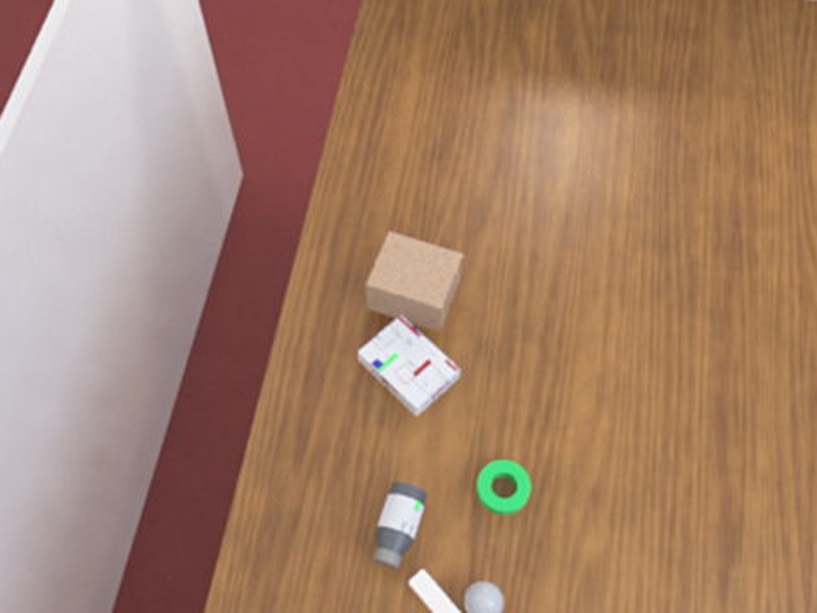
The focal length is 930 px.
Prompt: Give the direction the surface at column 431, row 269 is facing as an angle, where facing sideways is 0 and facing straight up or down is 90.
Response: About 90°

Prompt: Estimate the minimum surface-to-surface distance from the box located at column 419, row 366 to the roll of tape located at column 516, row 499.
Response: About 4.2 inches

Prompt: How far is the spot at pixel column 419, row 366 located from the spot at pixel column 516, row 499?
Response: About 7.8 inches

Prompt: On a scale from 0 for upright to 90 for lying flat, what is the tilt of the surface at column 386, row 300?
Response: About 1°

